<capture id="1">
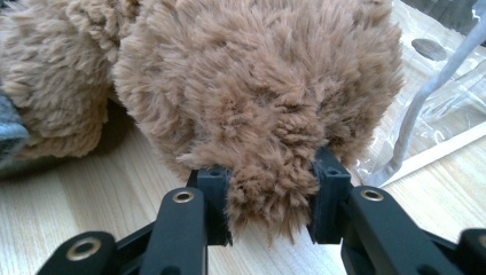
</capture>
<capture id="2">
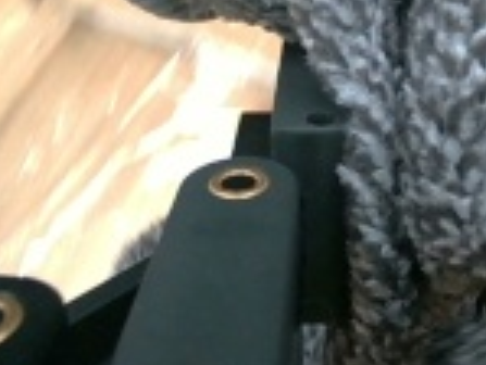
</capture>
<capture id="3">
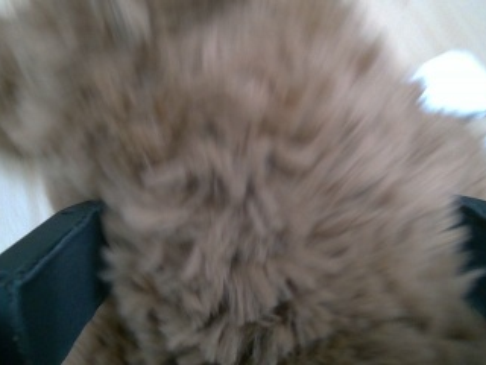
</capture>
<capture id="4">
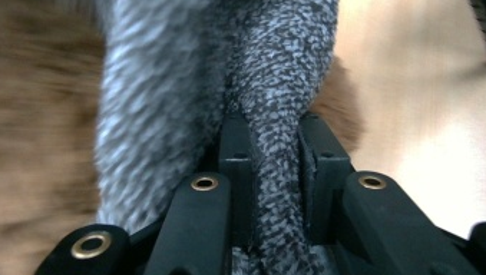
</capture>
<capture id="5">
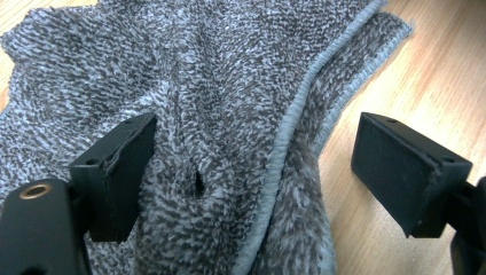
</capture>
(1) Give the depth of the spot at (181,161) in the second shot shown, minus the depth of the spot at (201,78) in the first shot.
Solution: 12.6 in
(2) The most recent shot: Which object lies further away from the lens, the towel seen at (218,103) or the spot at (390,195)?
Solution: the towel seen at (218,103)
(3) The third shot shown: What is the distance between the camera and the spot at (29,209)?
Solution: 7.0 in
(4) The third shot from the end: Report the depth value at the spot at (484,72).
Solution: 12.6 in
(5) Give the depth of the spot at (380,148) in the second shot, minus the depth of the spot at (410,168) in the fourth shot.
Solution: -4.7 in
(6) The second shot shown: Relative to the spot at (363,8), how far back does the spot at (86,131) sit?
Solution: 13.5 in
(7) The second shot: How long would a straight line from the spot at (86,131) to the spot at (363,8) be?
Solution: 14.1 in
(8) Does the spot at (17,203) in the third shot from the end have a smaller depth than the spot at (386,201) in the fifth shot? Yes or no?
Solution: no
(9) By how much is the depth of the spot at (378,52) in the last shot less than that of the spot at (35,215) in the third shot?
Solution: 2.4 in
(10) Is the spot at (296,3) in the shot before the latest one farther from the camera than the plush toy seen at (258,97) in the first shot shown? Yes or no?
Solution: yes
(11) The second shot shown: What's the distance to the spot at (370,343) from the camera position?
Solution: 3.6 in
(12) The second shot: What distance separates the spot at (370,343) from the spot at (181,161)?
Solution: 12.5 in
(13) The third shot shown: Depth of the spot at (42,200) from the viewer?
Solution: 7.1 in
